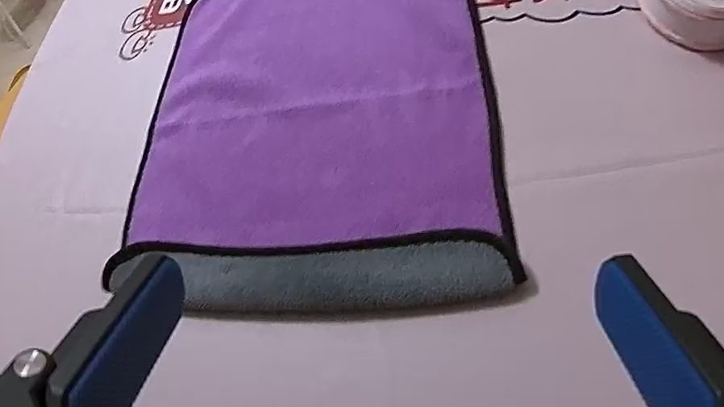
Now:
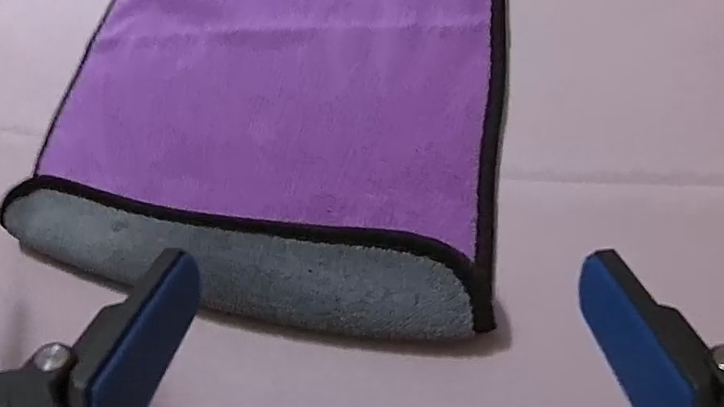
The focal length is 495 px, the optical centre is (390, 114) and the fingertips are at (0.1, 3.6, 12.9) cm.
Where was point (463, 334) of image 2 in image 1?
[507, 287]
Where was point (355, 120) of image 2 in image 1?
[400, 160]
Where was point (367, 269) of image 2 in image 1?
[434, 257]
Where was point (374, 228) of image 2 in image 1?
[432, 230]
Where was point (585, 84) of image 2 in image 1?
[555, 112]
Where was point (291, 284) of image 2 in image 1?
[383, 279]
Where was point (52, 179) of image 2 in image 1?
[150, 243]
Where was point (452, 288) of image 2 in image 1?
[495, 257]
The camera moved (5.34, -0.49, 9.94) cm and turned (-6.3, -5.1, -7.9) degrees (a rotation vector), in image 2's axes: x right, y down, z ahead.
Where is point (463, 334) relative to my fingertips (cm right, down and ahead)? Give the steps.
Match in image 1: (507, 287)
Lens distortion: large, but it has little effect on this depth
With the camera's turn undone = (507, 287) rotated by (6.3, 5.1, 7.9) degrees = (529, 248)
Disparity in y = 248 - 334 = -86 px
Pixels from centre = 248 - 114 = 134 px
Depth = (focal length × move down - pixels from centre × move ahead) / disparity = (495 × (-0.49) - 134 × 9.94) / (-86) = (-242.55 - 1331.96) / (-86) = -1574.51 / (-86) = 18.3 cm
Right of the camera ≈ 2.9 cm
Down from the camera ≈ 8.9 cm
Offset = (right, down, depth) - fingertips = (2.9, 8.9, 18.3) - (0.1, 3.6, 12.9) = (2.8, 5.3, 5.4) cm
Between the fingers? no
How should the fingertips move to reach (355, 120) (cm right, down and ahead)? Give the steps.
Match in image 1: (400, 160)
Lens distortion: small
With the camera's turn undone = (400, 160) rotated by (6.3, 5.1, 7.9) degrees = (441, 110)
Disparity in x = 441 - 355 = 86 px
Pixels from centre = 441 - 390 = 51 px
Depth = (focal length × move right - pixels from centre × move ahead) / disparity = (495 × 5.34 - 51 × 9.94) / 86 = (2643.3 - 506.94) / 86 = 2136.36 / 86 = 24.8 cm
Right of the camera = (x - centre x) × depth / focal length = (355 - 390) × 24.8 / 495 = -1.8 cm
Down from the camera = (y - centre y) × depth / focal length = (120 - 114) × 24.8 / 495 = 0.3 cm
Offset = (right, down, depth) - fingertips = (-1.8, 0.3, 24.8) - (0.1, 3.6, 12.9) = (-1.9, -3.3, 11.9) cm
Between the fingers? no
